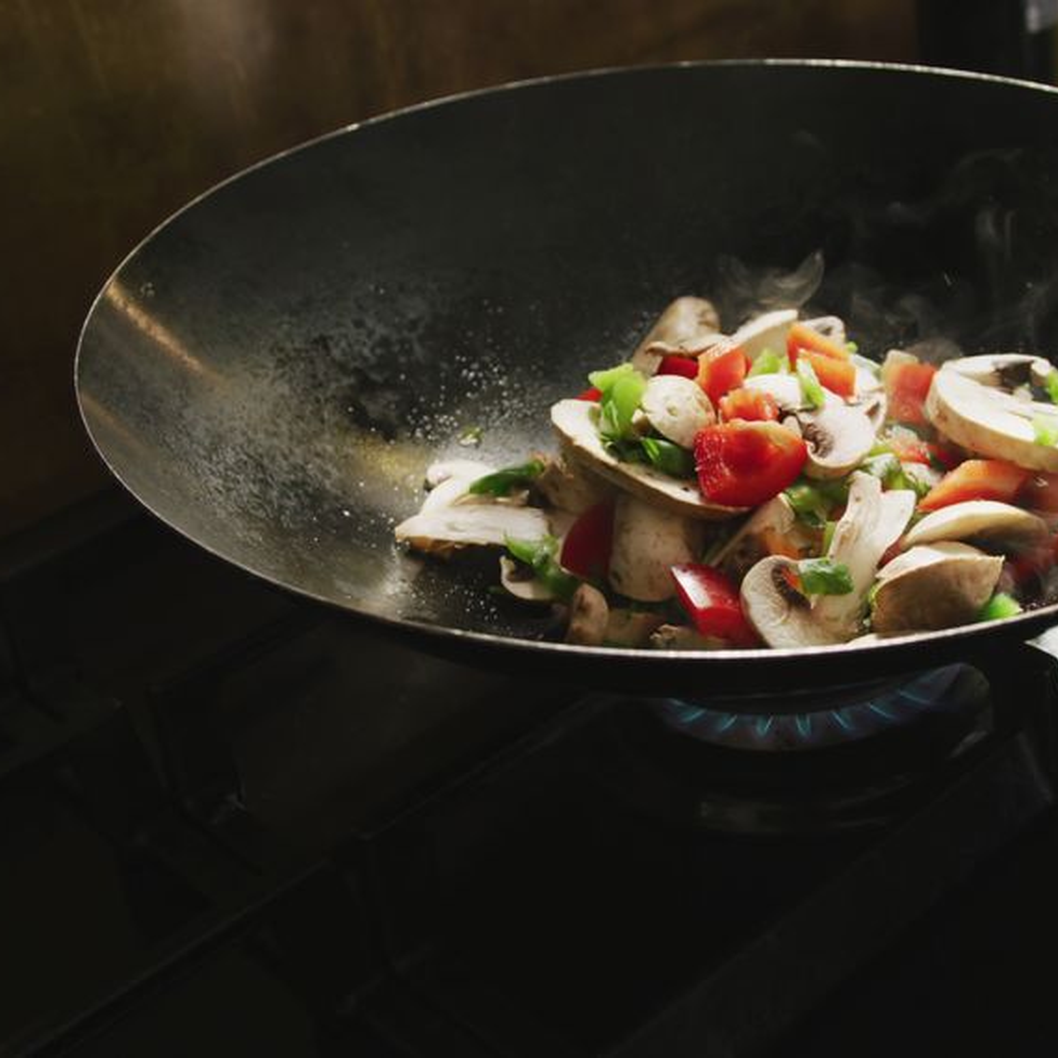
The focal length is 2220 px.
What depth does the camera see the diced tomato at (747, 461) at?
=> 23.0 inches.
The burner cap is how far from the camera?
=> 22.4 inches.
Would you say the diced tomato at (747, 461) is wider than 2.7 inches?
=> No.
